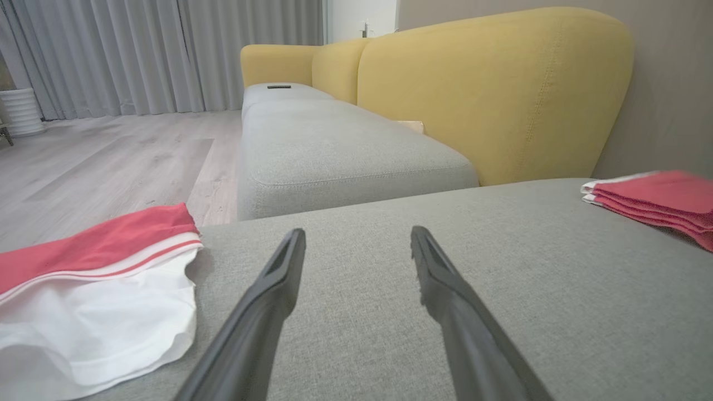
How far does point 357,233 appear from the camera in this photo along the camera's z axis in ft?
0.946

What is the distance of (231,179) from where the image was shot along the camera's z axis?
54.95 inches

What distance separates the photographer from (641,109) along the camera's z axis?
1.991ft

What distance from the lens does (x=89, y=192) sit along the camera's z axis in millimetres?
1234

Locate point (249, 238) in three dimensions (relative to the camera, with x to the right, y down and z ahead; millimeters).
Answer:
(-110, 27, 281)

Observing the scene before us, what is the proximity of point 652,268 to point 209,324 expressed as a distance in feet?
1.256

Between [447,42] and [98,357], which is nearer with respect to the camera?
[98,357]

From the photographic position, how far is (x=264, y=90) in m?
1.770

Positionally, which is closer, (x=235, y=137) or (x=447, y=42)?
(x=447, y=42)

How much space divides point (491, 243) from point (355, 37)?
2.509 meters

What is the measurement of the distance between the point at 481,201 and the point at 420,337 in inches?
9.92

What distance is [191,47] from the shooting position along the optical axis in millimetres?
2887

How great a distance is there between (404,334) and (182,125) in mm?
3024

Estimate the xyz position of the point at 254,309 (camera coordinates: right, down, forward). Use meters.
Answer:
(-0.026, 0.025, 0.069)

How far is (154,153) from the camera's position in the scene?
68.21 inches

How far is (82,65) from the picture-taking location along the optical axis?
262.7cm

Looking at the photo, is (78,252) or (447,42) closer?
(78,252)

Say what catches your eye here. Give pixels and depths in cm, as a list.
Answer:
- wood floor [112,150]: 181.7 cm
